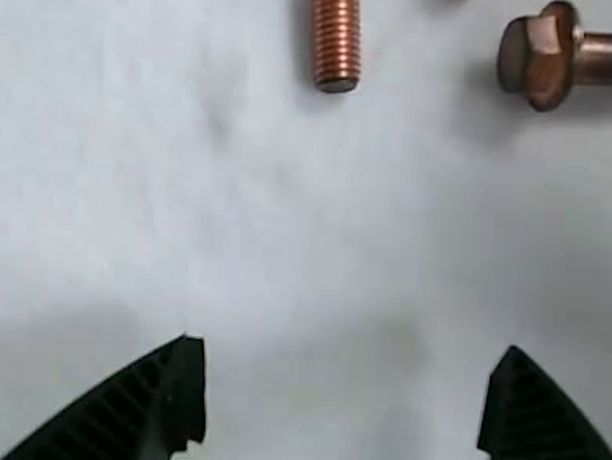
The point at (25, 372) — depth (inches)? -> Approximately 5in
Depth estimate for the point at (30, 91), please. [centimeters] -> Approximately 15cm
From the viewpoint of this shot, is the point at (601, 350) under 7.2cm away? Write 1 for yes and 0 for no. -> 0
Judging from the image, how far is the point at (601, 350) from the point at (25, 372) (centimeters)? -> Approximately 11cm
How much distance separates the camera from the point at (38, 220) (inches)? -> Approximately 6in
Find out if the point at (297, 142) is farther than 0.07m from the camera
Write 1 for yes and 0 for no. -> 1
